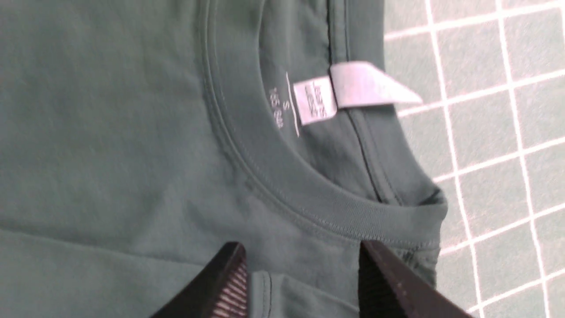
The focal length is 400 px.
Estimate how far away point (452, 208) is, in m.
0.23
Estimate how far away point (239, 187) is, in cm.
19.4
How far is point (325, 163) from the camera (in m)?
0.21
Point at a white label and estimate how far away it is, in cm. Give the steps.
Pixel: (316, 105)
Edges: (310, 79), (320, 120)
Apparent size = sqrt((320 - 310)^2 + (120 - 79)^2) = 42 px
Actual size ≈ 2.1 cm
Distance from the camera = focal length * actual size / apparent size = 400 * 2.1 / 42 = 20.0 cm
